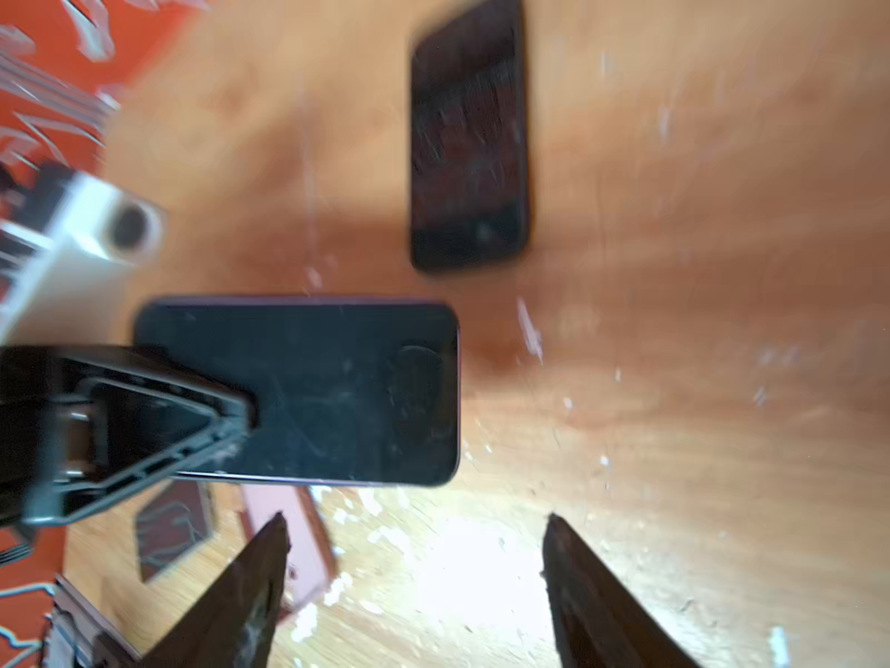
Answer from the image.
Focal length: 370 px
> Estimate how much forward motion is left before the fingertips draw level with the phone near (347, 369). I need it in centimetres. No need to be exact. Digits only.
7
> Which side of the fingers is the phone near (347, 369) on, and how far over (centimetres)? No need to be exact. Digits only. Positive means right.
-3
